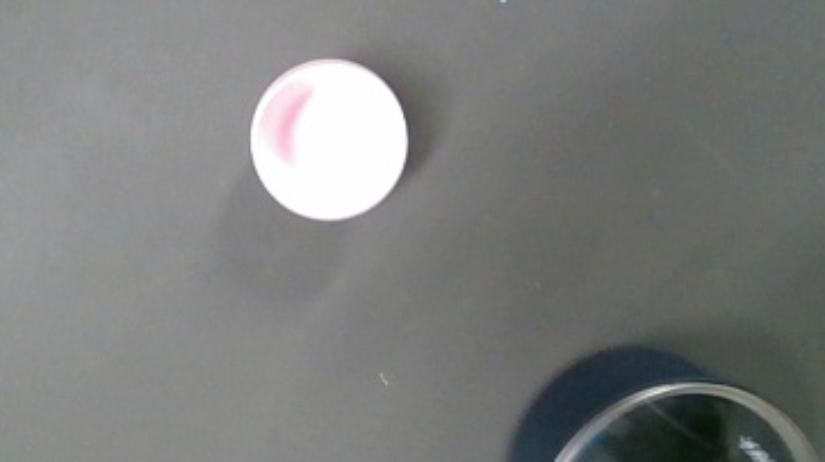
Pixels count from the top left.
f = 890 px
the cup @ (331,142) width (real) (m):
0.09
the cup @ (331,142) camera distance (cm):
48
